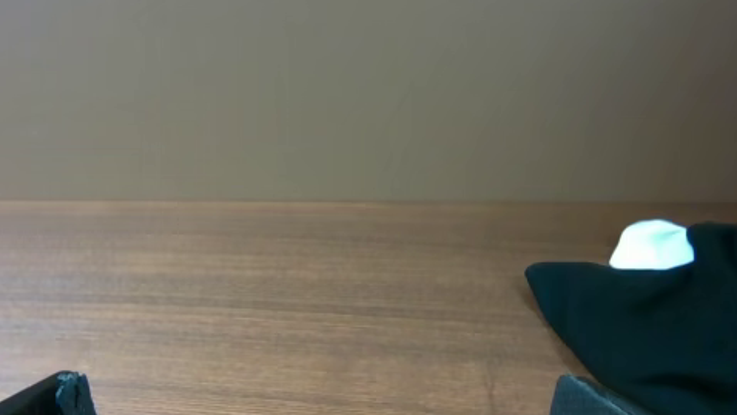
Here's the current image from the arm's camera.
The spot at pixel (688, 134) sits 58.8 centimeters from the camera.
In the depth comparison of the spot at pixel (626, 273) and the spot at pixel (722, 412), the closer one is the spot at pixel (722, 412).
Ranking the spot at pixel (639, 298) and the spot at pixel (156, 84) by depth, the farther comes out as the spot at pixel (156, 84).
